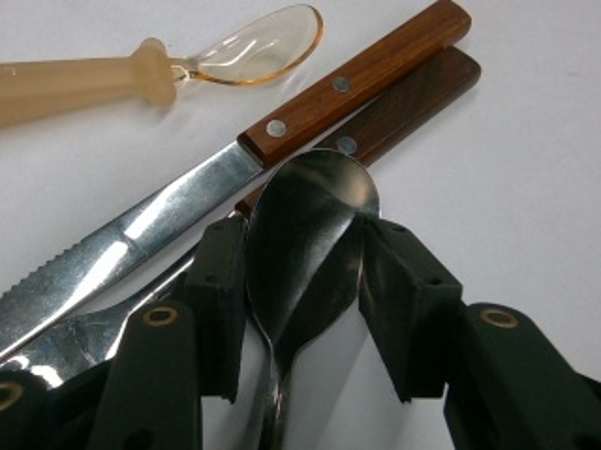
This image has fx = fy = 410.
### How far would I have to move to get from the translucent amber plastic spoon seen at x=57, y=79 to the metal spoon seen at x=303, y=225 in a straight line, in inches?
The metal spoon seen at x=303, y=225 lies at a distance from the translucent amber plastic spoon seen at x=57, y=79 of about 3.4in.

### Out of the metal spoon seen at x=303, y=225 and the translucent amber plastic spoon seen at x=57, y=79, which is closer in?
Comparing how far the metal spoon seen at x=303, y=225 and the translucent amber plastic spoon seen at x=57, y=79 are from the camera, the nearer is the metal spoon.

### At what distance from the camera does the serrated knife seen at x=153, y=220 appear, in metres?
Relative to the camera, the serrated knife seen at x=153, y=220 sits at a depth of 0.110m.

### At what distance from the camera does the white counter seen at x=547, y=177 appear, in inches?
In this image, the depth of the white counter seen at x=547, y=177 is roughly 5.6in.

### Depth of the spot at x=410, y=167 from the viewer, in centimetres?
Along the camera's viewing axis, the spot at x=410, y=167 is 13.6cm out.

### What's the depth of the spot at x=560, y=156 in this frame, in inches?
The depth of the spot at x=560, y=156 is 5.8in.

